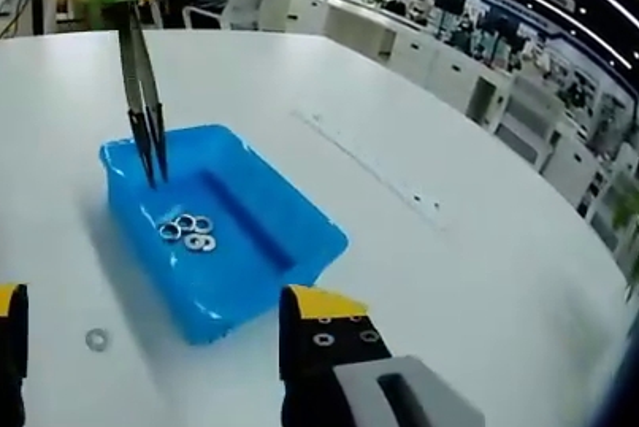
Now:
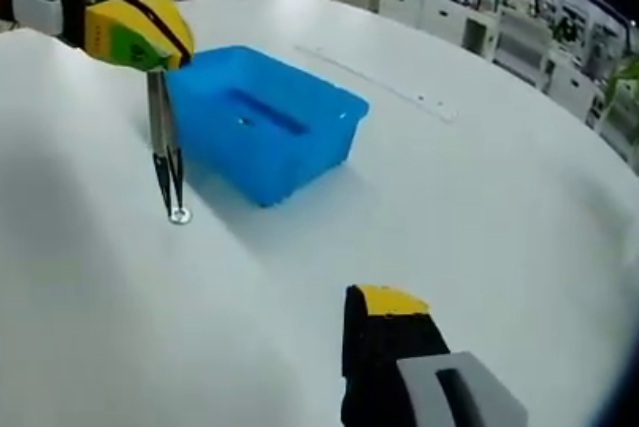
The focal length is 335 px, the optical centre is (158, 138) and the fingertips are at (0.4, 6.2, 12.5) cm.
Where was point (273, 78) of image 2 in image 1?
[250, 172]
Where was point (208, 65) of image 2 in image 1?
[183, 144]
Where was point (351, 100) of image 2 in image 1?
[329, 230]
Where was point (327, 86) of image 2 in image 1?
[306, 204]
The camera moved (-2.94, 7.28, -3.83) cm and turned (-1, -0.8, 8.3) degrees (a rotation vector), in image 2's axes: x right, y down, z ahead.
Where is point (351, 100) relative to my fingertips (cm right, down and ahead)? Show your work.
Match in image 1: (329, 230)
Lens distortion: too large to triangulate
Depth ~ 24.2 cm
Right of the camera ~ 15.9 cm
Down from the camera ~ -3.1 cm
From the fingertips = (right, down, depth) - fingertips = (15.9, -3.1, 24.2) - (0.4, 6.2, 12.5) = (15.5, -9.3, 11.7) cm
Is that point where the fingertips would close? no
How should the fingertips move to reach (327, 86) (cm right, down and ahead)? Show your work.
Match in image 1: (306, 204)
Lens distortion: too large to triangulate
Depth ~ 26.3 cm
Right of the camera ~ 14.7 cm
Down from the camera ~ -4.6 cm
From the fingertips = (right, down, depth) - fingertips = (14.7, -4.6, 26.3) - (0.4, 6.2, 12.5) = (14.3, -10.8, 13.8) cm
Is that point where the fingertips would close? no
